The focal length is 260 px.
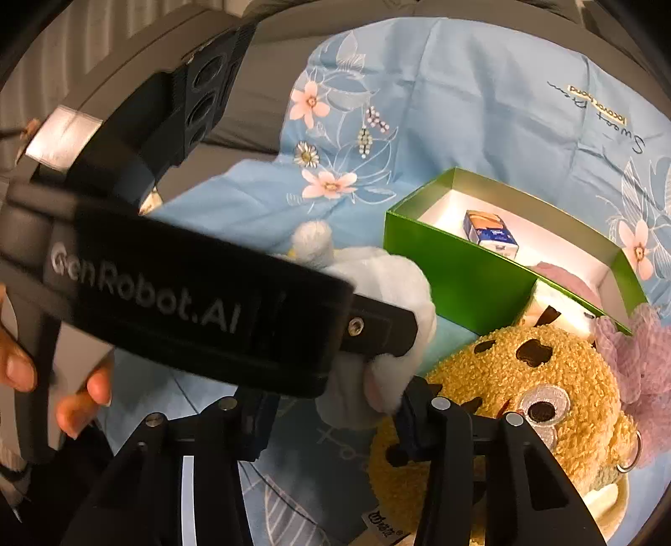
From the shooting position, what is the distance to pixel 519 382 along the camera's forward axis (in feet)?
0.287

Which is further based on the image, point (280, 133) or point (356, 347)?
point (280, 133)

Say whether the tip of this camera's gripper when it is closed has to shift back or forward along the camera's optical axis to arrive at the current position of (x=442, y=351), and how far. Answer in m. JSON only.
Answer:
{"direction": "forward", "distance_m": 0.043}

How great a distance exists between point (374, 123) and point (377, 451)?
441 mm

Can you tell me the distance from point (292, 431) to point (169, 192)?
0.467 metres

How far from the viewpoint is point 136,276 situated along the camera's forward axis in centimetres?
3.1

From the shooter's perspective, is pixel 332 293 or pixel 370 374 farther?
pixel 370 374

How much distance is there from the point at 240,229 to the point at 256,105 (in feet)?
1.270

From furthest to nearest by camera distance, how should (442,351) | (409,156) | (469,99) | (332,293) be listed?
(409,156)
(469,99)
(442,351)
(332,293)

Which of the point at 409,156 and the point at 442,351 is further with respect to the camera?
the point at 409,156

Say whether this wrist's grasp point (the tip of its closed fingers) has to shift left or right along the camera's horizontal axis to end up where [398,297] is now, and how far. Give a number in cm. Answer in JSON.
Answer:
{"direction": "right", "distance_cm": 2.5}

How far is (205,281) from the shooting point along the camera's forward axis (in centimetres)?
3.6

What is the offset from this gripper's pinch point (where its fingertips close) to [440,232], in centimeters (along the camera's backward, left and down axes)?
(-2.7, -6.9, -7.2)

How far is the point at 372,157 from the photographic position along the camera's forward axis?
403 millimetres

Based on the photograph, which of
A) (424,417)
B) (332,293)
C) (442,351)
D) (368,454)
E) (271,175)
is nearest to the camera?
(332,293)

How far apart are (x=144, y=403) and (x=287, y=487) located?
116mm

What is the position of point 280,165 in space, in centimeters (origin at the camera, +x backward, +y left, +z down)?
(-43.3, 9.7, -22.4)

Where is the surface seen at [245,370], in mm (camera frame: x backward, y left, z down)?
(-40, 15, 14)

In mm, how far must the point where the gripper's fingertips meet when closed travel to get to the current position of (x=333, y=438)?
51

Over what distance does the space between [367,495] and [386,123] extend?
459 millimetres

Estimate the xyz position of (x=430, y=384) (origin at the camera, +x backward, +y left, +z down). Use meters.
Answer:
(-0.135, -0.057, 0.057)

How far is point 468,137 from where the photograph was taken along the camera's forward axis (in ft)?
0.944

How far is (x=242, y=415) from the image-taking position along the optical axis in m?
0.073

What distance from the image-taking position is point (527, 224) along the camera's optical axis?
0.851 ft

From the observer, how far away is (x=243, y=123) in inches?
19.43

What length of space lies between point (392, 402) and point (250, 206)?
1.048 feet

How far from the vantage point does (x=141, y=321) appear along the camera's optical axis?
3.3 cm
